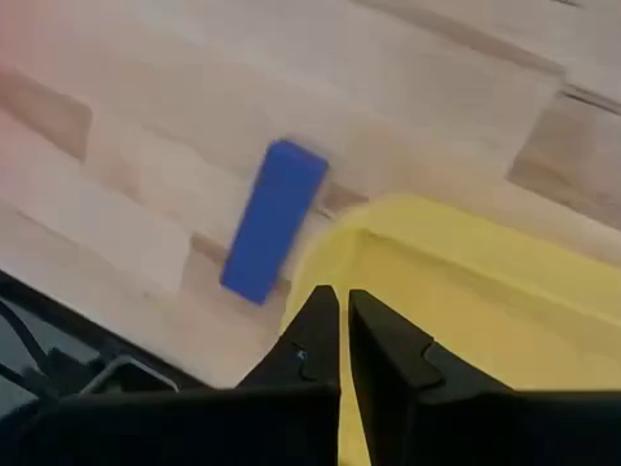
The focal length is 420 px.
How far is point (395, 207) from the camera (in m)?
0.181
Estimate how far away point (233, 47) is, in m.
0.178
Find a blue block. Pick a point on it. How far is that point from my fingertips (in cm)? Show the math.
Where the fingertips would meet: at (354, 303), depth ~ 10.9 cm
Blue block: at (272, 221), depth ~ 19.0 cm
Ahead = object depth - fingertip depth = 19.0 - 10.9 = 8.1 cm
Right of the fingertips ~ -2.9 cm
Down from the fingertips ~ -2.3 cm
Total distance = sqrt(ahead**2 + right**2 + down**2) = sqrt(8.1**2 + (-2.9)**2 + (-2.3)**2) = 8.9 cm
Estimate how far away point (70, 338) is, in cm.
26.6
